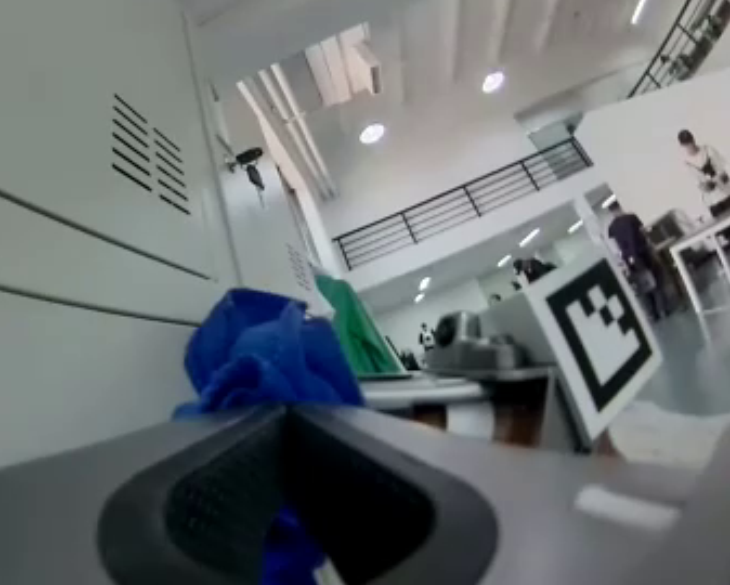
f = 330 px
What's nearer the camera in this picture, the surface at column 193, row 313 or the surface at column 423, row 150? Answer in a sentence.
Of the surface at column 193, row 313 and the surface at column 423, row 150, the one in front from the camera's view is the surface at column 193, row 313.
Please determine how far apart the surface at column 295, row 135 and the surface at column 330, row 293 are. Answer in a sentence.
The 3D distance between the surface at column 295, row 135 and the surface at column 330, row 293 comes to 15.5 feet.
The surface at column 427, row 128 or the surface at column 330, row 293, farther from camera? Answer in a sentence.
Depth comparison of the surface at column 427, row 128 and the surface at column 330, row 293: the farther is the surface at column 427, row 128.
Let me know the depth of the surface at column 295, row 135. Answer in a sentence.
The surface at column 295, row 135 sits 16.6 feet from the camera.
Work out how far the surface at column 206, row 191 is from the camera's viewpoint. Answer in a sentence.
The distance from the camera to the surface at column 206, row 191 is 0.7 feet.
Estimate depth: the surface at column 419, row 152. Answer in a sentence.
The estimated depth of the surface at column 419, row 152 from the camera is 20.4 feet.
